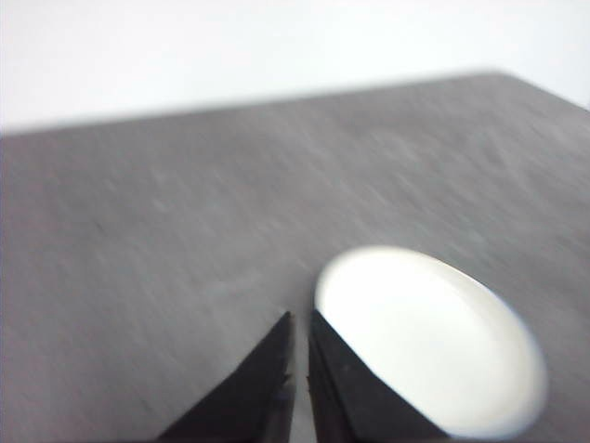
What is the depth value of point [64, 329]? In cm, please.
roughly 40.0 cm
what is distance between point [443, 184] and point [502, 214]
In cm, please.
roughly 9.8 cm
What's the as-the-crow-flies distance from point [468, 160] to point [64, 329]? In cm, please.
roughly 65.0 cm
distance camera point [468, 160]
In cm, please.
roughly 73.3 cm
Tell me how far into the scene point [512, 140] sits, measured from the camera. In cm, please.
roughly 80.9 cm
